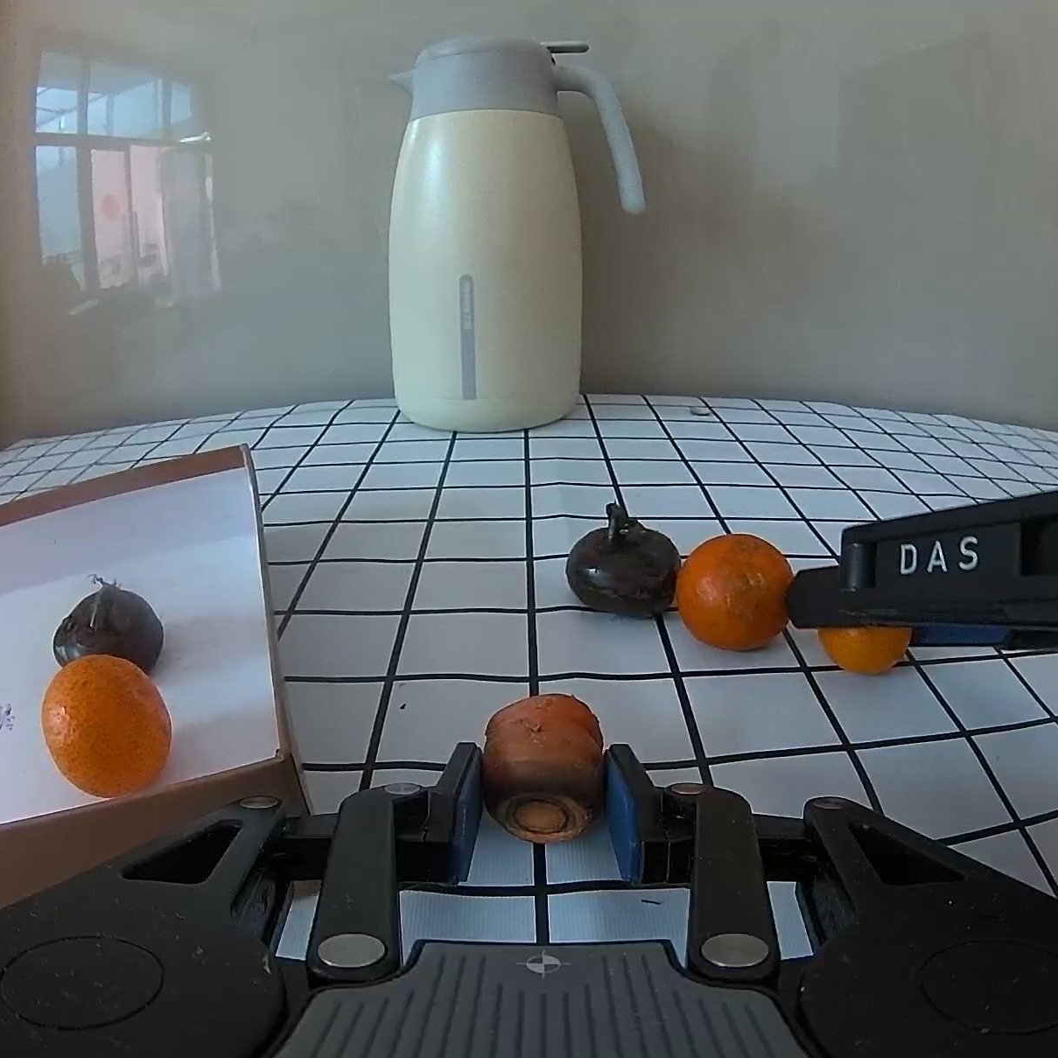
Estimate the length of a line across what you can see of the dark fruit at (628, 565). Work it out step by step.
Actual span ≈ 3.6 cm
Edge pixels: (597, 611), (654, 530)
Span in pixels = √((654 − 597)² + (611 − 530)²) = 99 px
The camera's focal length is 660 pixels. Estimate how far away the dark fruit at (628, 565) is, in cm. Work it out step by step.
Depth = focal length × actual span ÷ span in pixels = 660 × 3.6 ÷ 99 = 24.0 cm
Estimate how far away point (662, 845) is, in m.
0.098
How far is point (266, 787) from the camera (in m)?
0.117
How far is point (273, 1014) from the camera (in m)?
0.048
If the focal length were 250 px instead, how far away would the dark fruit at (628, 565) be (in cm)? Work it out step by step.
Depth = focal length × actual span ÷ span in pixels = 250 × 3.6 ÷ 99 = 9.1 cm
